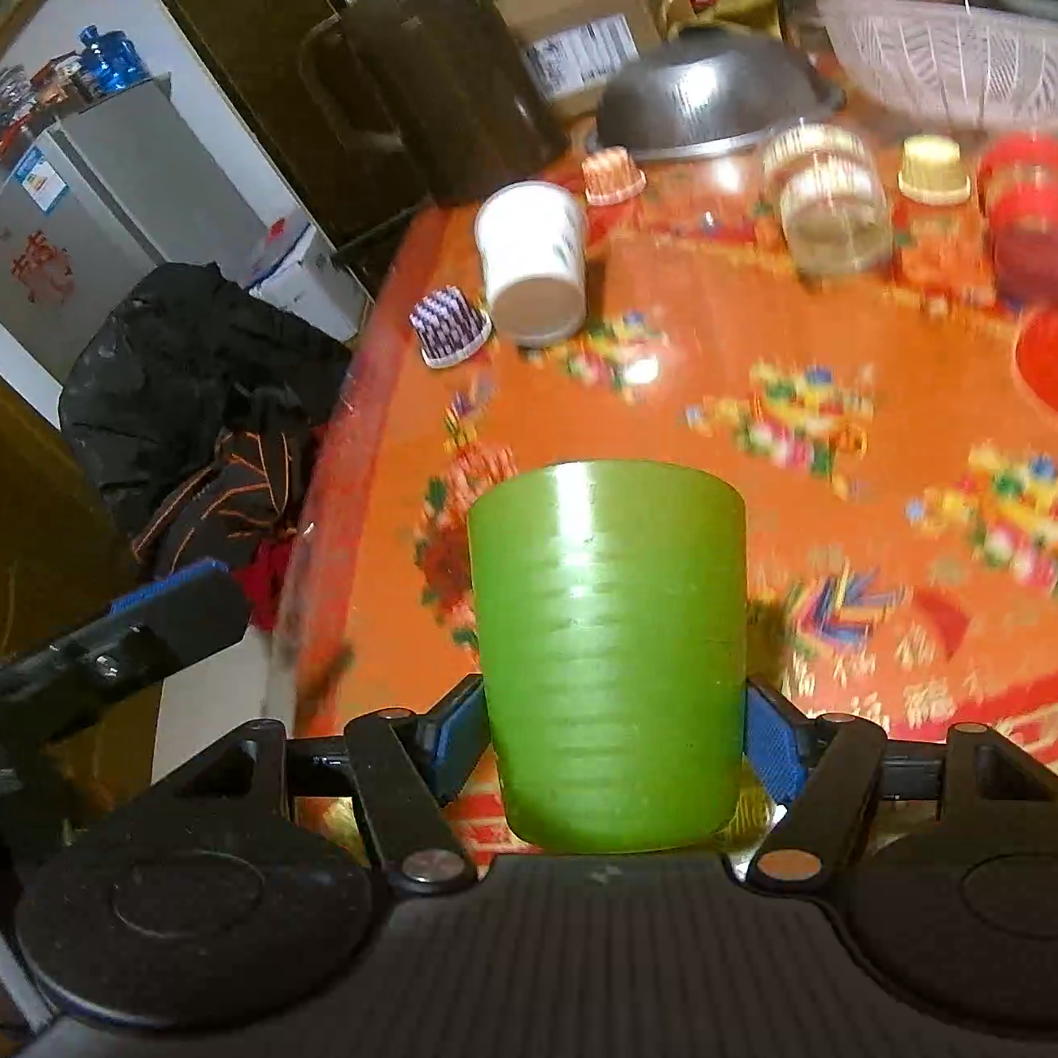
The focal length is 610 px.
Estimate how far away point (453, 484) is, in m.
0.306
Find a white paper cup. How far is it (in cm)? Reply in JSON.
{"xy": [530, 229], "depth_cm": 30.1}
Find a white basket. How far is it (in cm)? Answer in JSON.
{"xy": [972, 86], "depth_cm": 26.8}
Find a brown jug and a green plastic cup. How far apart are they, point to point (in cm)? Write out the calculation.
Brown jug: pixel (443, 63), depth: about 40.7 cm
Green plastic cup: pixel (606, 570), depth: about 11.2 cm
Offset across the image: about 46.7 cm
Depth offset = 40.7 - 11.2 = 29.5 cm
Straight-line distance = sqrt(offset across the image^2 + depth offset^2) = sqrt(46.7^2 + 29.5^2) = 55.2 cm
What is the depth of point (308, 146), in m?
0.911
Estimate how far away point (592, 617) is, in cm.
11.1
